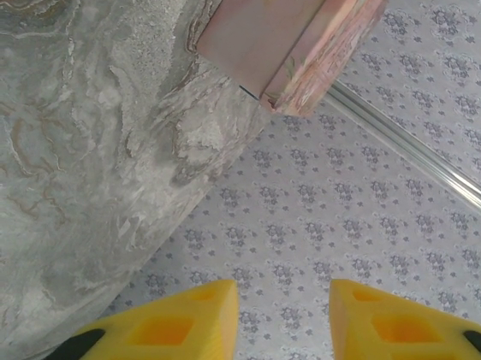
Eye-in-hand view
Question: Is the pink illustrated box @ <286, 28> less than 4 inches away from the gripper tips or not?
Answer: No.

